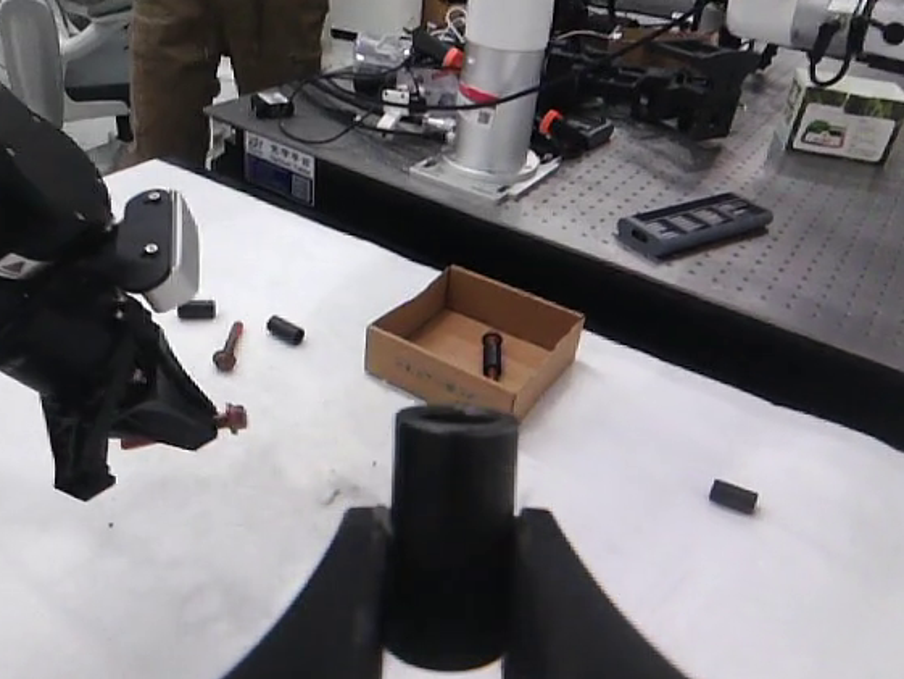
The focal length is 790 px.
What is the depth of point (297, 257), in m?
0.87
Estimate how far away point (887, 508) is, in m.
0.65
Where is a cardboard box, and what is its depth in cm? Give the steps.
Location: (405, 350)
Edges: (388, 313), (556, 377)
Size in the image = sqrt((556 - 388)^2 + (377 - 313)^2) = 180 px
True size ≈ 16.6 cm
Distance from the camera = focal length * true size / size in the image = 790 * 16.6 / 180 = 72.9 cm
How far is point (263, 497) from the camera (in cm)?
58.7
